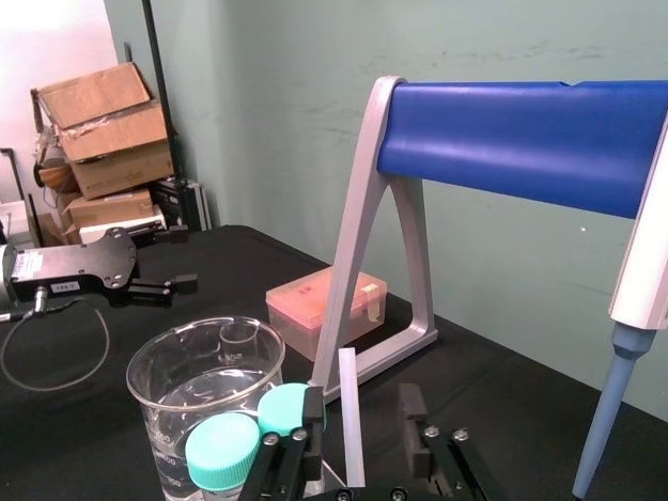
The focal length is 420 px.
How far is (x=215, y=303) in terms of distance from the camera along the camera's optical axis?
0.57 meters

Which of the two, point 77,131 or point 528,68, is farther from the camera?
point 77,131

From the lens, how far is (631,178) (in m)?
0.21

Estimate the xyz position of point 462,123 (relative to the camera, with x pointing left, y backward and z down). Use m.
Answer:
(-0.086, -0.282, -0.085)

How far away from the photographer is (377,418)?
14.43 inches

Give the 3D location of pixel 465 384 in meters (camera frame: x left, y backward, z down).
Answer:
(-0.127, -0.402, 0.129)

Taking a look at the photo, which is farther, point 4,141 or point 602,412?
point 4,141

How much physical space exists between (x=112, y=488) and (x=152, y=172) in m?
1.63

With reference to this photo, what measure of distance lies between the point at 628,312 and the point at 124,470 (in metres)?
0.36

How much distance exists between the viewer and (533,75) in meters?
0.61

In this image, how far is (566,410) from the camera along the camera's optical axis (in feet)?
1.19

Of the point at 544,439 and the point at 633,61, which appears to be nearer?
the point at 544,439

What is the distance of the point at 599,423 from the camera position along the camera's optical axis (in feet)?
0.68

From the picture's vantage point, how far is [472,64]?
0.68 meters

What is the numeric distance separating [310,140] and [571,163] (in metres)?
0.91

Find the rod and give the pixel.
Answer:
(352, 424)

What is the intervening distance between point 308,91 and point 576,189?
0.90 m

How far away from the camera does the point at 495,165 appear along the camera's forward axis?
0.27 meters
